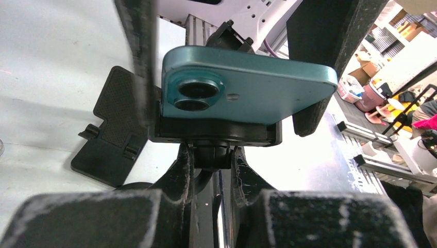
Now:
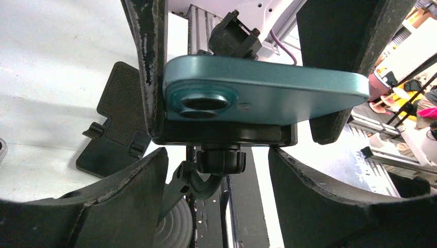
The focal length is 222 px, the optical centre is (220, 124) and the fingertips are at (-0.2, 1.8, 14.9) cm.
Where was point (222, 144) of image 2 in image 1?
[213, 140]
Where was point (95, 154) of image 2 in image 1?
[89, 156]
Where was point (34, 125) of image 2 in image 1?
[31, 126]
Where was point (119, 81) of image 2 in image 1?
[116, 84]
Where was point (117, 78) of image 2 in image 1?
[114, 82]
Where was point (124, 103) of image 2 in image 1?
[120, 105]
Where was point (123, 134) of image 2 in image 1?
[118, 136]
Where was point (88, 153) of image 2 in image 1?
[83, 154]
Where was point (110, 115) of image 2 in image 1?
[106, 117]
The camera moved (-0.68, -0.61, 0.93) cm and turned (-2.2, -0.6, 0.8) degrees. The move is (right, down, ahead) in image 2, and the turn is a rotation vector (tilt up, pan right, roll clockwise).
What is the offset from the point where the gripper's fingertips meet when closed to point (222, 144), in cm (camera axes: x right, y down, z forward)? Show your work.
Same point in image 1: (213, 140)
Lens distortion: small
With the camera's turn undone = (213, 140) rotated by (2.2, 0.6, -0.8) degrees = (216, 132)
Parallax in y = 132 - 144 = -12 px
Pixels from centre = 132 - 124 = 8 px
Depth = (focal length * move down - pixels from centre * move ahead) / parallax = (222 * (-0.61) - 8 * 0.93) / (-12) = (-135.42 - 7.44) / (-12) = -142.86 / (-12) = 11.9 cm
Right of the camera = (x - centre x) * depth / focal length = (222 - 220) * 11.9 / 222 = 0.1 cm
Down from the camera = (y - centre y) * depth / focal length = (144 - 124) * 11.9 / 222 = 1.1 cm
From the fingertips = (right, down, depth) - fingertips = (0.1, 1.1, 11.9) - (-0.2, 1.8, 14.9) = (0.3, -0.7, -3.0) cm
Is that point where the fingertips would close? no
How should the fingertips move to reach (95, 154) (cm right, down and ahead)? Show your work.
Same point in image 1: (89, 156)
Lens distortion: small
With the camera's turn undone = (89, 156) rotated by (2.2, 0.6, -0.8) degrees = (93, 149)
Parallax in y = 149 - 154 = -5 px, too small to triangulate
Depth ~ 28.4 cm
Right of the camera = (x - centre x) * depth / focal length = (95 - 220) * 28.4 / 222 = -16.0 cm
Down from the camera = (y - centre y) * depth / focal length = (154 - 124) * 28.4 / 222 = 3.8 cm
From the fingertips = (right, down, depth) - fingertips = (-16.0, 3.8, 28.4) - (-0.2, 1.8, 14.9) = (-15.8, 2.0, 13.5) cm
Is that point where the fingertips would close? no
